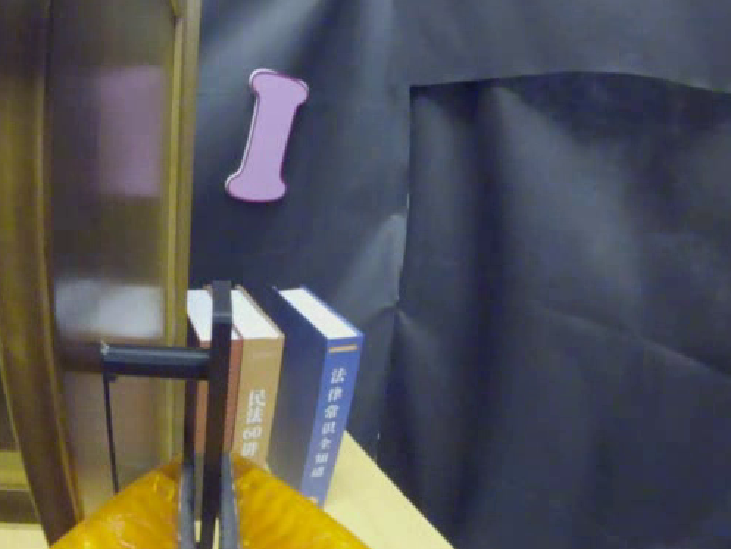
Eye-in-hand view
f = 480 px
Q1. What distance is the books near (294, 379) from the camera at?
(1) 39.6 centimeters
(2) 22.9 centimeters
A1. (1)

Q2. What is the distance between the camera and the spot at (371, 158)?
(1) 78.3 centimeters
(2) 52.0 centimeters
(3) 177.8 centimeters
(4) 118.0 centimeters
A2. (4)

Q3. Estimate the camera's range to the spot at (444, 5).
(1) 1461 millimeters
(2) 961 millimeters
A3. (2)

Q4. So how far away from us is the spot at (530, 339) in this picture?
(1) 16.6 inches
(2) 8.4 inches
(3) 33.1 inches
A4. (3)

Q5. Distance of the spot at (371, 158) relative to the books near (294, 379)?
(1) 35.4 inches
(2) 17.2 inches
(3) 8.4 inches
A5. (1)

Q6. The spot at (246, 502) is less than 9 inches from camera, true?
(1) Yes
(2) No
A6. (1)

